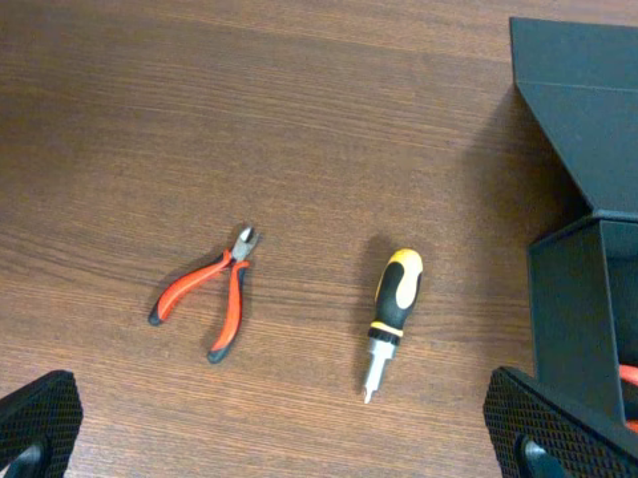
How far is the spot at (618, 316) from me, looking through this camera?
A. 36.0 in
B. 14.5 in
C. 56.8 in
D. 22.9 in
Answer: B
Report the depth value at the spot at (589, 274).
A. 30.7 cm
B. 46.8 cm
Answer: A
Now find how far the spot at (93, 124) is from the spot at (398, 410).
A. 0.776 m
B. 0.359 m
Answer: B
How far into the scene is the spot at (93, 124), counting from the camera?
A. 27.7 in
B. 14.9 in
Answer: B
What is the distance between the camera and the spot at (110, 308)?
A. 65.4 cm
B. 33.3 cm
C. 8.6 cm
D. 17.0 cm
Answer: B
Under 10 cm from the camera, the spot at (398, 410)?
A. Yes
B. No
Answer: B
